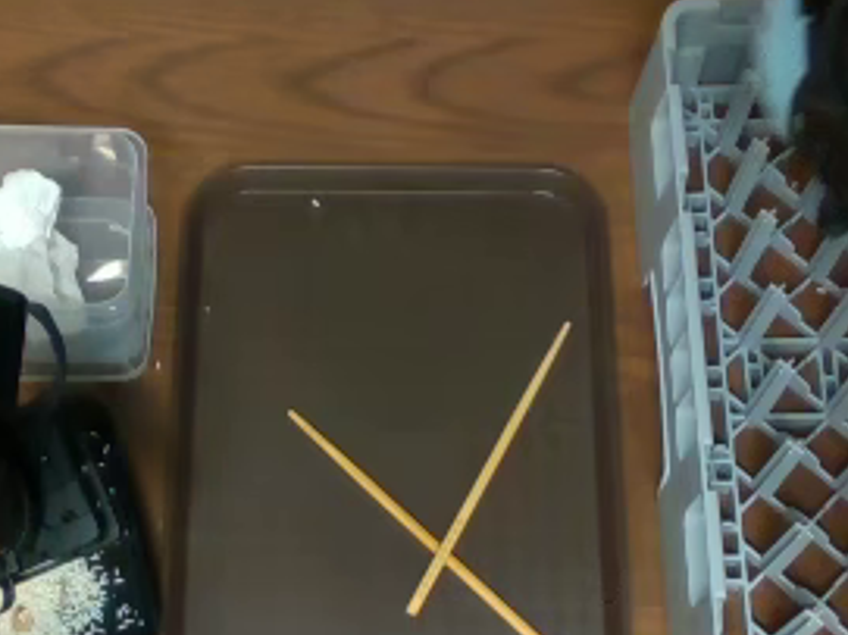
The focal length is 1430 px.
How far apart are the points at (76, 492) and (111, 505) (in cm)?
2.5
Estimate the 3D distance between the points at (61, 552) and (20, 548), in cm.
2.8
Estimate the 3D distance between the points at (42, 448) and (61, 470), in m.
0.015
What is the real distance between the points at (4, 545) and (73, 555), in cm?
5.7
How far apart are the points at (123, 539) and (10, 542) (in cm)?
7.7
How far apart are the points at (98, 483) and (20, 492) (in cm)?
6.9
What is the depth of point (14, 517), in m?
0.670
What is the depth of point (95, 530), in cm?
72.1
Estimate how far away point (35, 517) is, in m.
0.704
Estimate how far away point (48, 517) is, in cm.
72.3
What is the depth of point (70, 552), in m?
0.720
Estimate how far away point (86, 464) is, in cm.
75.2
